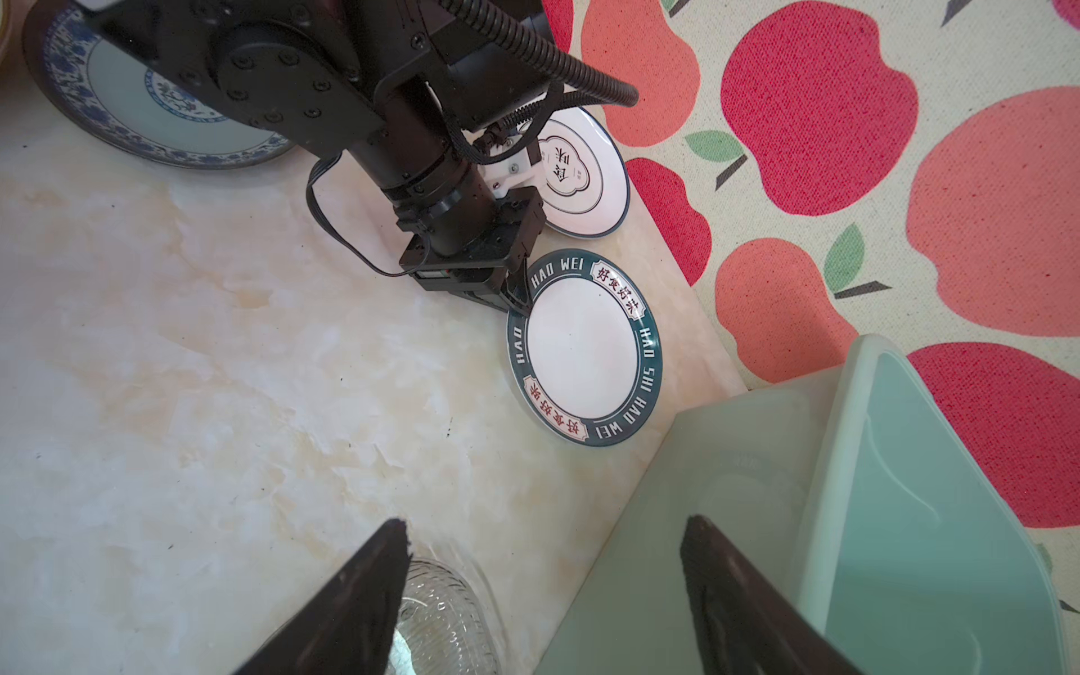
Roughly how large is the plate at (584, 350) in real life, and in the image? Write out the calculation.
Real size: about 18.5 cm
Opposite edges: (553, 251), (615, 443)
Size in pixels = sqrt((615 - 553)^2 + (443 - 251)^2) = 202 px
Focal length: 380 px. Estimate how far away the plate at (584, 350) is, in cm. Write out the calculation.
Depth = focal length * real size / size in pixels = 380 * 18.5 / 202 = 34.8 cm
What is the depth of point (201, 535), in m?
0.21
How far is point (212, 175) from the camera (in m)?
0.27
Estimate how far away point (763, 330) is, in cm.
47.7
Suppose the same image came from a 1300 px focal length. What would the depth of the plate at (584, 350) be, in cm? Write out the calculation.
Depth = focal length * real size / size in pixels = 1300 * 18.5 / 202 = 119.1 cm
